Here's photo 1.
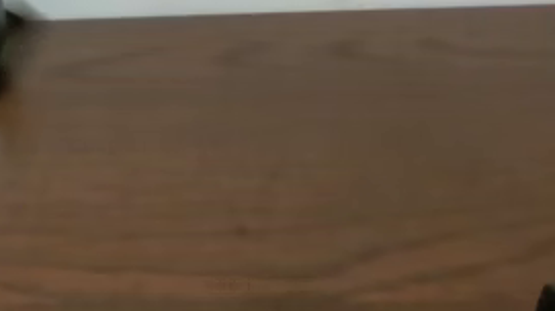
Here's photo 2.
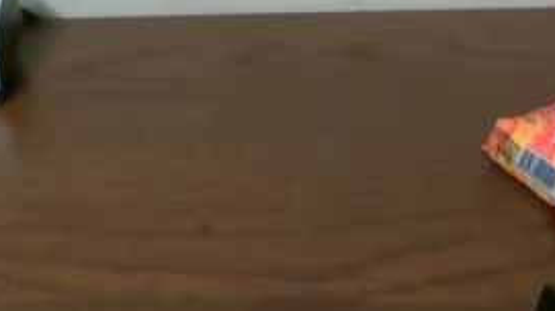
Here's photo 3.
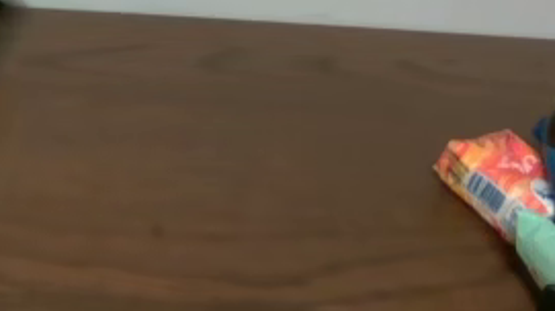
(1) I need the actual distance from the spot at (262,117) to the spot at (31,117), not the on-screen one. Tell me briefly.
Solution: Just about 0.162 m.
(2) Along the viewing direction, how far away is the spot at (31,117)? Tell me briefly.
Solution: Depth: 0.439 m.
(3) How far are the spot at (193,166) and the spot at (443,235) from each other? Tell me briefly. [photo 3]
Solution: I'd say 0.151 m.
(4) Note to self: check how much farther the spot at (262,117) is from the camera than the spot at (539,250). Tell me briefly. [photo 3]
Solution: 0.135 m behind.
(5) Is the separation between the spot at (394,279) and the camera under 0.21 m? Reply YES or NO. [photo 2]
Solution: NO.
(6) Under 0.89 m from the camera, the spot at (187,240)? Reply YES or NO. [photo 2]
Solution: YES.
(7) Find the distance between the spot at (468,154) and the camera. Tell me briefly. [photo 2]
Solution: Its depth is about 0.436 m.
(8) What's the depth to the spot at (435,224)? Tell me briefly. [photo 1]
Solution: Looks like 0.371 m.
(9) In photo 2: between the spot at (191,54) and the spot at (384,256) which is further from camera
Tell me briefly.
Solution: The spot at (191,54) is deeper.
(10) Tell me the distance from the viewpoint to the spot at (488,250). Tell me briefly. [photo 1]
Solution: Close to 0.356 m.
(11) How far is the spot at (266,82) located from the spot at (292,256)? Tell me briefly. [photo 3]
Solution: They're about 0.193 m apart.
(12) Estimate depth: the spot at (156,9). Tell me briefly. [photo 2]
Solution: Depth: 0.597 m.
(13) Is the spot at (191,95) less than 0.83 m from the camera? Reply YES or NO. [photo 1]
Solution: YES.
